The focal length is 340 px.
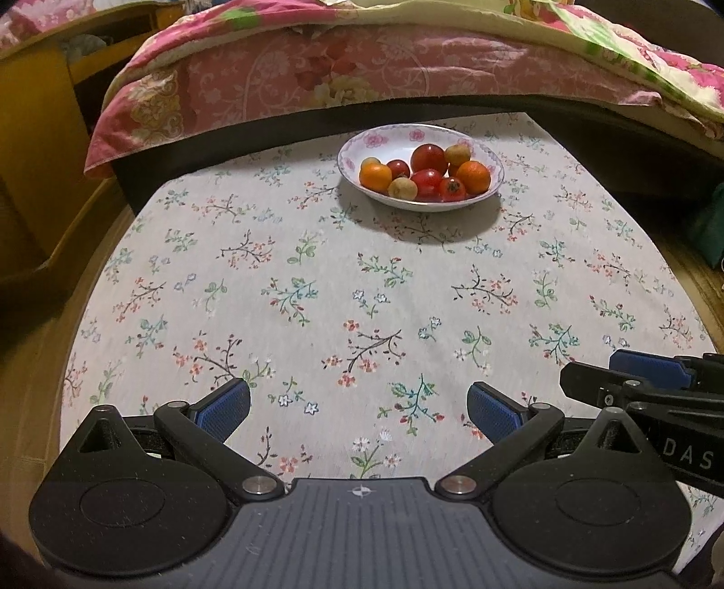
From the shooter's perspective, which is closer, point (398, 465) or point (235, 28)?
point (398, 465)

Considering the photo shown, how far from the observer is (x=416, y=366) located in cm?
23.3

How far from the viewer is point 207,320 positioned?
25.8 cm

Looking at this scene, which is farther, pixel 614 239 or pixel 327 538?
pixel 614 239

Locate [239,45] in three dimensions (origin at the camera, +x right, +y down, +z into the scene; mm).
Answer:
(-161, -342, 324)

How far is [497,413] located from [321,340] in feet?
0.515

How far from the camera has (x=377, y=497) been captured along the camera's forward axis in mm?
58

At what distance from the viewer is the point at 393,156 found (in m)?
0.393

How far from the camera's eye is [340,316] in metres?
0.260

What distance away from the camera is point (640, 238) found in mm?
309

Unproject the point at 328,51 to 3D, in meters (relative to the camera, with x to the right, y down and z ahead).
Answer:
(-0.043, -0.330, 0.345)

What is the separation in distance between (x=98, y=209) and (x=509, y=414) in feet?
3.385

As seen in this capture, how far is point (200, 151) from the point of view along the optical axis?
40.0 cm

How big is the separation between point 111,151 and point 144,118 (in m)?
0.064

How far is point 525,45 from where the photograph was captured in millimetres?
358

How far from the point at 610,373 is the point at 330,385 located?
171mm

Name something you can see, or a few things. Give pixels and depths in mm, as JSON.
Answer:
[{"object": "flowered tablecloth", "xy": [362, 295], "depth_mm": 273}, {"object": "pink floral quilt", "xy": [317, 77], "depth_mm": 364}]

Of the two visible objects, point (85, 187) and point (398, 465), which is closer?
point (398, 465)
